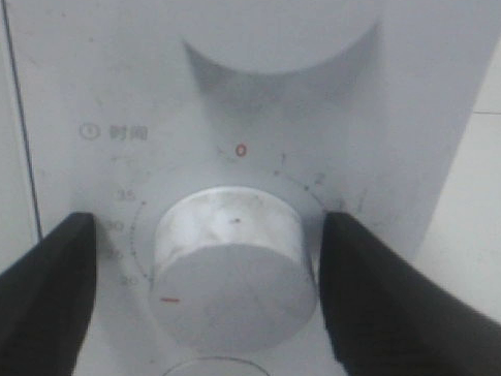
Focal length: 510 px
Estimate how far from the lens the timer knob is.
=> Roughly 11cm
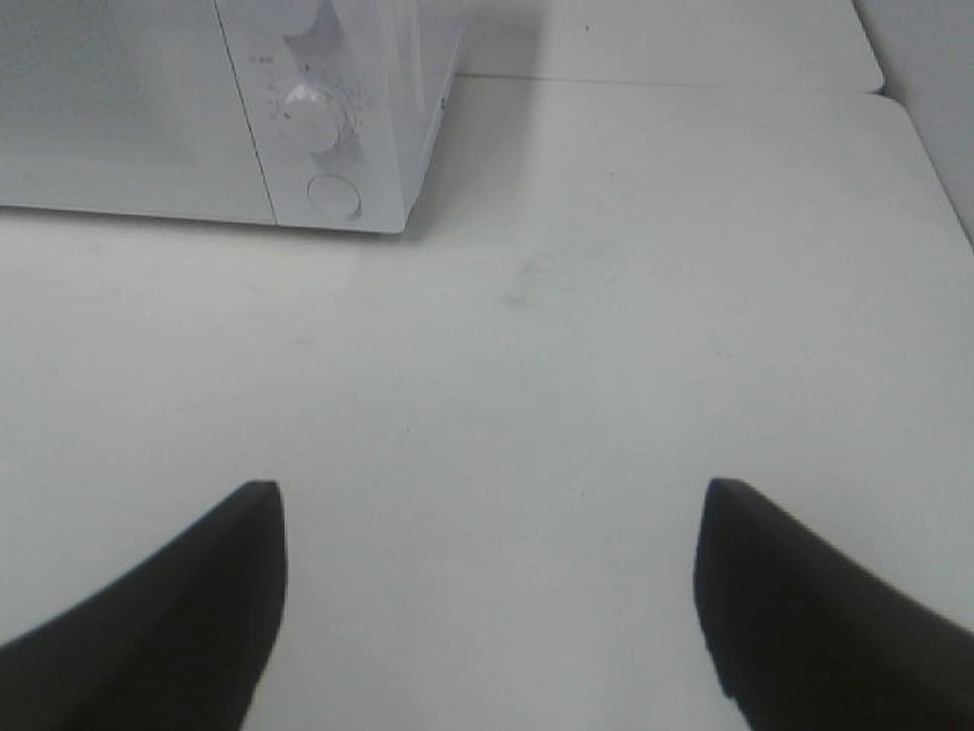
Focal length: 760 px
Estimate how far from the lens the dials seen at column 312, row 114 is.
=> Roughly 45cm
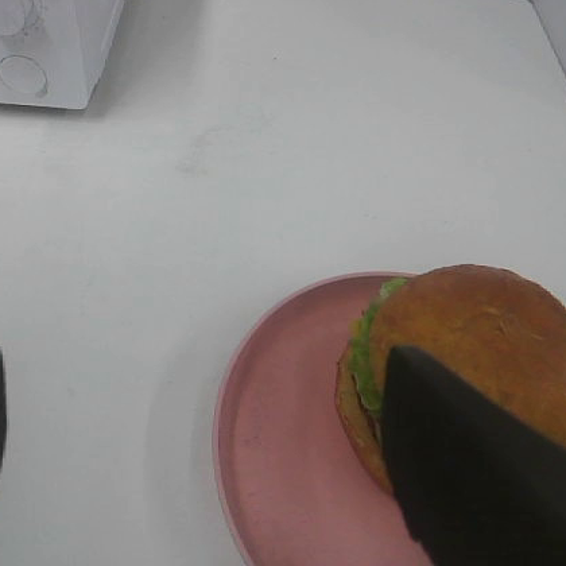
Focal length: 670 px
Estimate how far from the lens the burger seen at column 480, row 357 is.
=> Roughly 25cm
